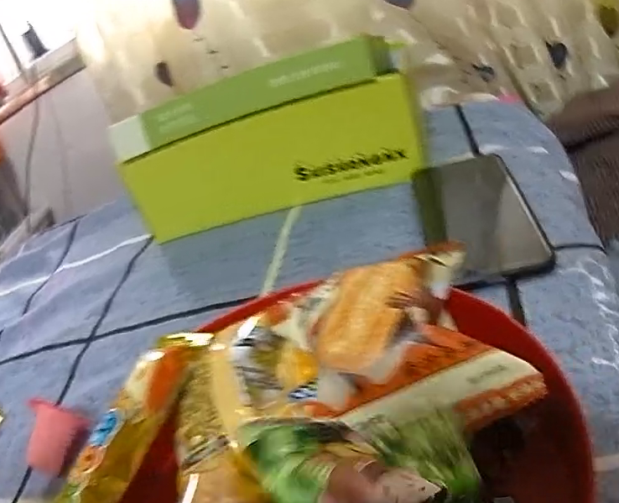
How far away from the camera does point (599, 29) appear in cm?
60.6

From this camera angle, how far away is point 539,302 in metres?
0.25

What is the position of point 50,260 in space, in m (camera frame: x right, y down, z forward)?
(-0.323, -0.006, 0.591)

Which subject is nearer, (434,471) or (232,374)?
(434,471)

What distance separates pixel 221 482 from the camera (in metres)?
0.17

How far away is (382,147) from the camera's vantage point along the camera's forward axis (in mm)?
405

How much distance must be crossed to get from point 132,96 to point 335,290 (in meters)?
0.63

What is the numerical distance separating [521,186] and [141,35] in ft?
1.86

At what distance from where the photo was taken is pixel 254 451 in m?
0.10

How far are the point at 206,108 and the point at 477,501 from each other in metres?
0.37

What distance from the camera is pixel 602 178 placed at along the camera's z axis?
489 millimetres

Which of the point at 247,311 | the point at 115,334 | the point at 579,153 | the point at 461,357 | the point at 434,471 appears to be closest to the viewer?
the point at 434,471

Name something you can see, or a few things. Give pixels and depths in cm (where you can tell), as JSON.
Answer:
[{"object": "phone", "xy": [483, 224], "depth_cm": 32.0}, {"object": "red bowl", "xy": [554, 396]}]

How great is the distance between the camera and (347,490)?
0.302ft

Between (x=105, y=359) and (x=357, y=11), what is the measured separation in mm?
538

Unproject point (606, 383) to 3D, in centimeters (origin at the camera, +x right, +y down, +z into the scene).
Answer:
(13.3, 5.4, 19.7)

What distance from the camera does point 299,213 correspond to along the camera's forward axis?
1.413 ft

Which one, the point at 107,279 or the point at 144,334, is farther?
the point at 107,279
